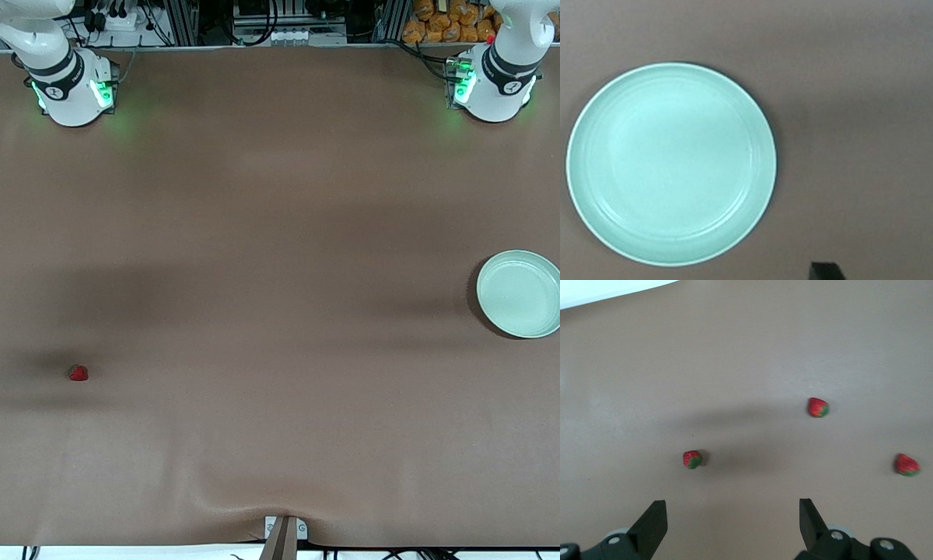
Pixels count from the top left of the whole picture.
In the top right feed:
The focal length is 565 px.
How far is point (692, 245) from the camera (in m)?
0.56
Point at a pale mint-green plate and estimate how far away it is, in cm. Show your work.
Position in the image: (672, 163)
Edge pixels: (566, 164), (776, 164)
Size in the image = 776 - 566 = 210 px
Physical size ~ 20.3 cm
Distance = focal length * physical size / size in the image = 565 * 20.3 / 210 = 54.6 cm
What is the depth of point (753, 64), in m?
0.55
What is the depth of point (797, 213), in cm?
56.9
